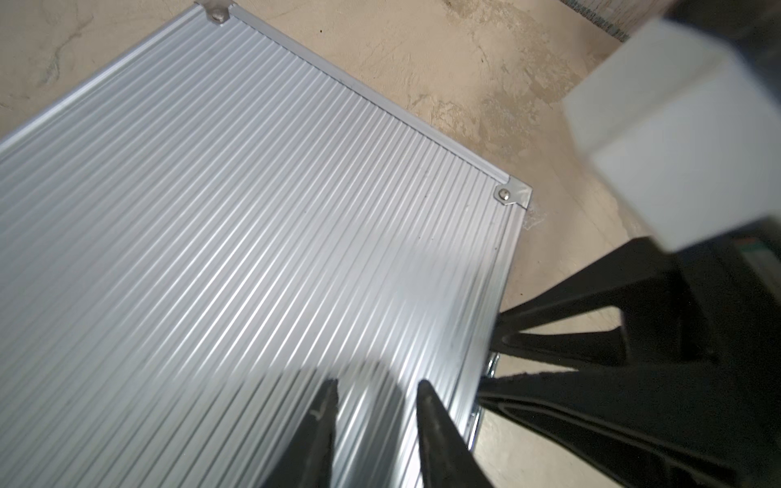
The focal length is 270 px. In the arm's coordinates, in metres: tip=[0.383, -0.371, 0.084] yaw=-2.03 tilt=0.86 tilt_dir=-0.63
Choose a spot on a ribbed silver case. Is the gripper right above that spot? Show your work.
Ribbed silver case: pixel (254, 211)
Spot straight below the gripper: (376, 389)
Offset right in the image: about -0.052 m
Offset up in the image: about 0.064 m
Image right, in the arm's axes = (cos(yaw), sin(yaw)) = (cos(-2.03), sin(-2.03)) = (-0.443, -0.896)
Image up, in the arm's axes = (-sin(yaw), cos(yaw)) = (0.896, -0.443)
Move = offset right * image right + offset up * image up = -0.052 * (-0.443, -0.896) + 0.064 * (0.896, -0.443) = (0.080, 0.018) m
Target = tip + move = (0.383, -0.371) + (0.080, 0.018) = (0.463, -0.353) m
Length of the move = sqrt(0.080^2 + 0.018^2) = 0.082 m
Lined up (within 0.02 m)? 0.082 >= 0.02, so no
